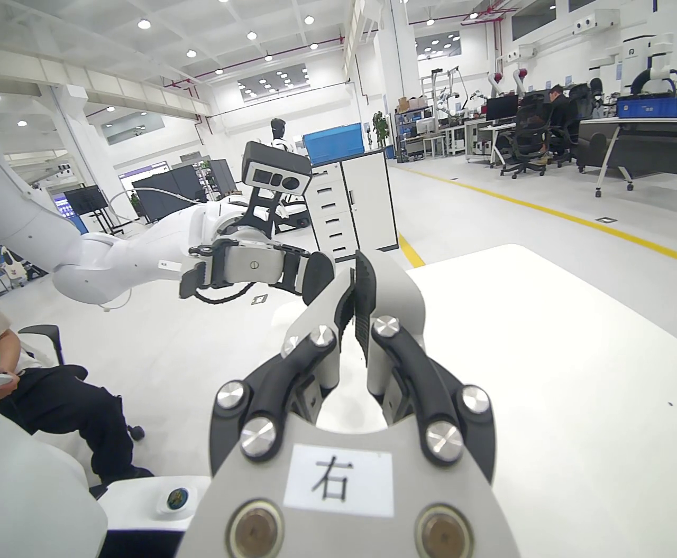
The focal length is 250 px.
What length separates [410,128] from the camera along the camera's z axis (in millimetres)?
6272

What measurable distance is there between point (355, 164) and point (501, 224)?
5.081 feet

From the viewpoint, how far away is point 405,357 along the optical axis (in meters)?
0.085

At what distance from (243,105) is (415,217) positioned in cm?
599.9

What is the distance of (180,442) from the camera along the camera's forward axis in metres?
1.166

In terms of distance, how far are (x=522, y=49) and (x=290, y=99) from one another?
561.3 centimetres

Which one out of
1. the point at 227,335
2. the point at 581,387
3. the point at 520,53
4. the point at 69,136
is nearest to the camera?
the point at 581,387

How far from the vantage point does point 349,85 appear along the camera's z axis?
21.326 ft

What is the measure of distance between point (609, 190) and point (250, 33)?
7.049 metres

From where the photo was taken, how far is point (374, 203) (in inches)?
85.04

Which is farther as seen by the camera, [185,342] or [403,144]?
[403,144]

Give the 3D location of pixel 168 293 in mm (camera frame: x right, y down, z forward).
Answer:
(-2067, 316, 3049)

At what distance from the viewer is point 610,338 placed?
0.309 m

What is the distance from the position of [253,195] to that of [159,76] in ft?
26.871

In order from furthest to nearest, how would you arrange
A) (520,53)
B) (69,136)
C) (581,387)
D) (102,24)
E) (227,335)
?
(520,53) → (69,136) → (102,24) → (227,335) → (581,387)

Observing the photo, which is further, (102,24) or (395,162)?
(395,162)

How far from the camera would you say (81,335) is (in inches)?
97.35

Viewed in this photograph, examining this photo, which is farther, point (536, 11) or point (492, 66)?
point (492, 66)

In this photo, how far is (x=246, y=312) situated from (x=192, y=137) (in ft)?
21.752

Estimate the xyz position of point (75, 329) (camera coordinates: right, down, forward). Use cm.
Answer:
(-291.7, 68.8, 262.6)

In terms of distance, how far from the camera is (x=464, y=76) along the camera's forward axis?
20.248 ft

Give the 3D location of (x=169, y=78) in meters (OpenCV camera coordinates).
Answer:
(-4.135, -4.651, 5.881)

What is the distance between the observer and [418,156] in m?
6.678
